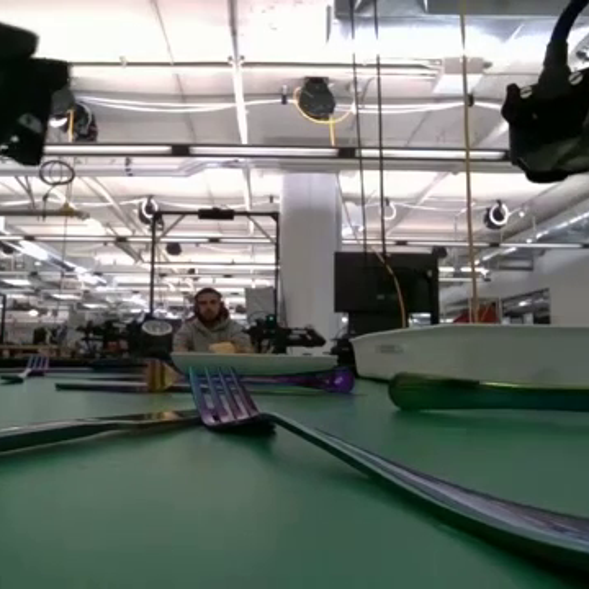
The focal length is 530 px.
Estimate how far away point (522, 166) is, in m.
0.26
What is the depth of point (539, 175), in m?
0.27
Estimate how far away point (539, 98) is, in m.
0.22
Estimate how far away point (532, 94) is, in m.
0.22
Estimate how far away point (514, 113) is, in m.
0.23
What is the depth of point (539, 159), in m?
0.25
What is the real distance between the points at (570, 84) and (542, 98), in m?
0.02
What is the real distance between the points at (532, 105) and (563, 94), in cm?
1.1
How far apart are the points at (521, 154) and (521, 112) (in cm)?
2.3
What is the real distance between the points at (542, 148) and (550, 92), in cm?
2.7
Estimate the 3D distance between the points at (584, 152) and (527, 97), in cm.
5.7
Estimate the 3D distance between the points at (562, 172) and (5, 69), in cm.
31.3
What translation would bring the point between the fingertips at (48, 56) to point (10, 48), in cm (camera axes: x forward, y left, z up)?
-1.5, 1.3, -0.3
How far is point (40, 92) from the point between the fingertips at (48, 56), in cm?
2.6
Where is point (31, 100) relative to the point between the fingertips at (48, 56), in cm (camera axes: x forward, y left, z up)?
2.4, 1.9, -1.5
